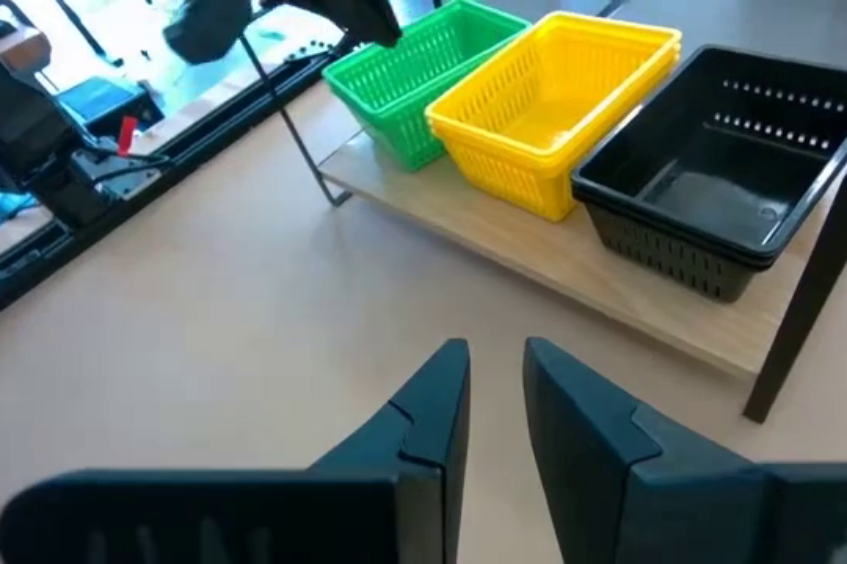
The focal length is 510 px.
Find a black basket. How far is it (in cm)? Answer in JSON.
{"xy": [703, 180], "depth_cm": 34.8}
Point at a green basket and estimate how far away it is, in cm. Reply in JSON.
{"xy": [386, 80], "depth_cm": 48.1}
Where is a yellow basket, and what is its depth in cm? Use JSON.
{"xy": [518, 119], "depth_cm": 43.4}
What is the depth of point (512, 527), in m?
0.289
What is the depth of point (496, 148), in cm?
33.1
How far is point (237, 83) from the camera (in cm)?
75.8
